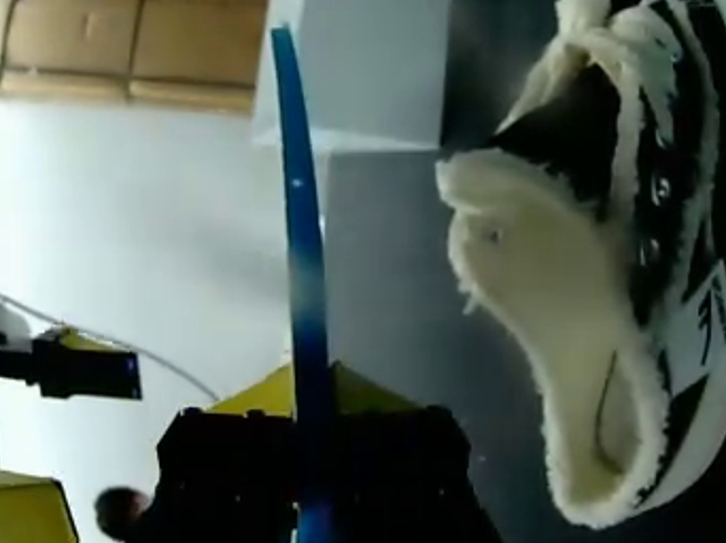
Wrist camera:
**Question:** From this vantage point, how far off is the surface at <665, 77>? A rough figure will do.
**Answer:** ~0.11 metres

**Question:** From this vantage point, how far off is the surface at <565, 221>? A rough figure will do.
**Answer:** ~0.10 metres

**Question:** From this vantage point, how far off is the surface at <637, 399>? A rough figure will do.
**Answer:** ~0.11 metres

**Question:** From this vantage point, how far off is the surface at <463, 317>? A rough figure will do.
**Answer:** ~0.34 metres

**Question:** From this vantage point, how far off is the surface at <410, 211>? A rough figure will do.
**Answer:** ~0.45 metres

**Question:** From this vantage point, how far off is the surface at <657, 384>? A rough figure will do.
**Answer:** ~0.11 metres

